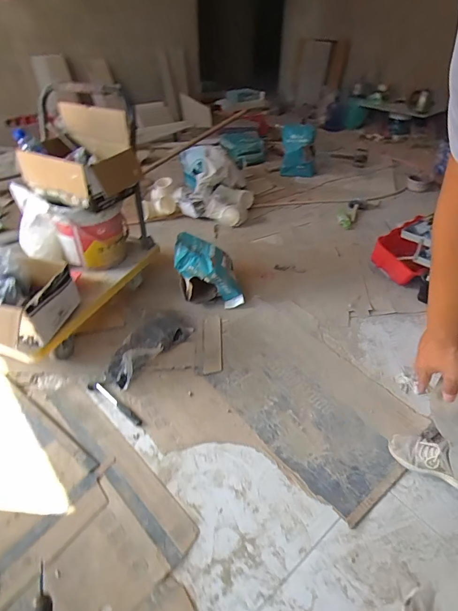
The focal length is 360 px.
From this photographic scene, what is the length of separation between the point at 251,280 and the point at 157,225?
750mm

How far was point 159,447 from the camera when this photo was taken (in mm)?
1159

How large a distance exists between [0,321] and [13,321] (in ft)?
0.12

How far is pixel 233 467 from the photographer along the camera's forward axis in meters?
1.11

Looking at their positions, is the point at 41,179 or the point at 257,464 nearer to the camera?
the point at 257,464

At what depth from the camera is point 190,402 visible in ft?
4.23

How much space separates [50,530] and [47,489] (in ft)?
0.74

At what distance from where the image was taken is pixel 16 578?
2.934 ft

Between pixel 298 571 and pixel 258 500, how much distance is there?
0.628 ft

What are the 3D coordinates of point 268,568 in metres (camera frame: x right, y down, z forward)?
(0.100, 0.665, 0.917)

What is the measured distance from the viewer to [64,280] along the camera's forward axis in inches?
49.34

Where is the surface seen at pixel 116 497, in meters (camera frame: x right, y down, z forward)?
(-0.323, 0.549, 1.040)

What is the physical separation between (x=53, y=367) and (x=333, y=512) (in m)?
1.08

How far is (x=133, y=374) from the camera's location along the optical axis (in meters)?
1.34

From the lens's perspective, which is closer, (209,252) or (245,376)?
(245,376)

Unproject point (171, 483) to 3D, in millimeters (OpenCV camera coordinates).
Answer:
(-171, 526, 1073)

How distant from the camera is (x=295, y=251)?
78.80 inches

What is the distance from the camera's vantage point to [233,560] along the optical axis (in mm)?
931

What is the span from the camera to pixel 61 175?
4.233 ft

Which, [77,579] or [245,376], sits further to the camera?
[245,376]

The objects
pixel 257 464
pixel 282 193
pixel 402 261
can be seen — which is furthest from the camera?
pixel 282 193

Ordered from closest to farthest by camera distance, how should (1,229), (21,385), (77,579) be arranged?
(77,579)
(21,385)
(1,229)

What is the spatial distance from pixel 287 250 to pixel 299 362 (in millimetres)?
801
